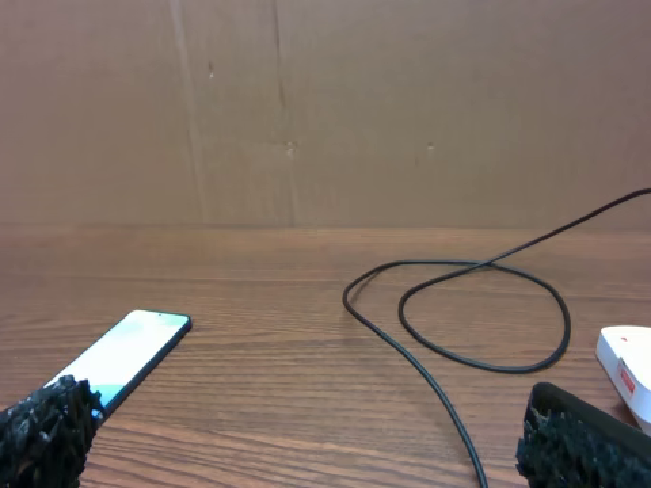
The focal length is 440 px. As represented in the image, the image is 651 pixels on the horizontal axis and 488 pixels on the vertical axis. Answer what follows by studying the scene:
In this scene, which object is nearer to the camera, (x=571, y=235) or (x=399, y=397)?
(x=399, y=397)

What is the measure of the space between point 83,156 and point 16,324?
12.35 inches

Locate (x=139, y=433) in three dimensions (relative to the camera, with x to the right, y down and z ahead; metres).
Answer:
(-0.140, 0.142, 0.325)

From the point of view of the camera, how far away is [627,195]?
21.02 inches

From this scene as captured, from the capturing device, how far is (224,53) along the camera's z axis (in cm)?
57.9

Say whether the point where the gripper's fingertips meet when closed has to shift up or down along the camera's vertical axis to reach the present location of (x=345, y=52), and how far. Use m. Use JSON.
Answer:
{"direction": "up", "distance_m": 0.277}

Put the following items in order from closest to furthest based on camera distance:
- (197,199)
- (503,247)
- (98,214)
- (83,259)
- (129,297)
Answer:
(129,297), (503,247), (83,259), (197,199), (98,214)

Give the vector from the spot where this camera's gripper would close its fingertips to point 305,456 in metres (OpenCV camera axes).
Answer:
(-0.011, 0.111, 0.205)

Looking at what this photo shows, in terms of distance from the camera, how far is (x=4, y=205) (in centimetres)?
74.8

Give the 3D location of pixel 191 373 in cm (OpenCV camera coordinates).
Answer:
(-11.7, 11.3, 38.2)

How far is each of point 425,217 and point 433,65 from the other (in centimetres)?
20.0

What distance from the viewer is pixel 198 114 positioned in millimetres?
620

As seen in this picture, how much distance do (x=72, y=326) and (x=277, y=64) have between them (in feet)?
1.313

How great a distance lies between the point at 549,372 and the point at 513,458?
0.316 feet

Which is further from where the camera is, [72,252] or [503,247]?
[72,252]

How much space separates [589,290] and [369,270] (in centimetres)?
23.1

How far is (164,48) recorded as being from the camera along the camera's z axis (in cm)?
58.9

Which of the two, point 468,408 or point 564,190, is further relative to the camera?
point 564,190

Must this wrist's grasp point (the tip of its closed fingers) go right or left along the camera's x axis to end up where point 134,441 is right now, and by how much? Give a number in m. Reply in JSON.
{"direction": "left", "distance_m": 0.137}

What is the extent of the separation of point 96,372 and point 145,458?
11.2 centimetres

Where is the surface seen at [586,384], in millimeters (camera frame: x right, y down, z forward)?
(201, 108, 343)

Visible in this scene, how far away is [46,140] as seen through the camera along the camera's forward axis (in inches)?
26.76

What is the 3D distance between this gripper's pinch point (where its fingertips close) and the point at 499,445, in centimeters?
25.8

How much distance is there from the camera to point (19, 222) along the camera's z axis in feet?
2.486

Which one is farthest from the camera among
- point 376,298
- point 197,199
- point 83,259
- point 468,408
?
point 197,199

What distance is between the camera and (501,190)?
591 millimetres

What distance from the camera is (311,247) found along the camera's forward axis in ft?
1.948
